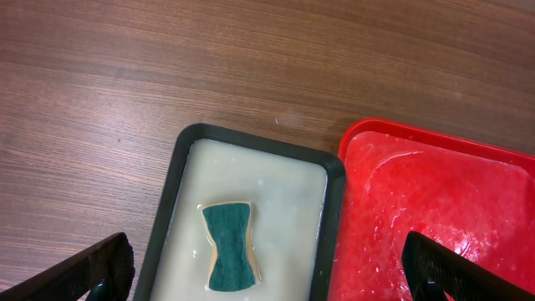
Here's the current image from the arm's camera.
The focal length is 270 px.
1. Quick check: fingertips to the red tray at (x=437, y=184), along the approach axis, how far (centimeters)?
The red tray at (x=437, y=184) is 22.3 cm ahead.
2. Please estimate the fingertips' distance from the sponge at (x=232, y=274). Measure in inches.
8.2 in in a straight line.
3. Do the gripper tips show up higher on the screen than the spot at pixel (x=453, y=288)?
Yes.
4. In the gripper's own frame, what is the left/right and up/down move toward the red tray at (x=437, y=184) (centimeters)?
It's 22.0 cm right and 11.9 cm down in the gripper's frame.
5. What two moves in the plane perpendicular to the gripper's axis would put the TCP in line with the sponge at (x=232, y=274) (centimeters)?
To line the gripper up with the sponge at (x=232, y=274) in its own frame, it should move 3.5 cm left and 16.4 cm down.
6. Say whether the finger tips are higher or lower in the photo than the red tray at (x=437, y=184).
The finger tips are lower in the photo.
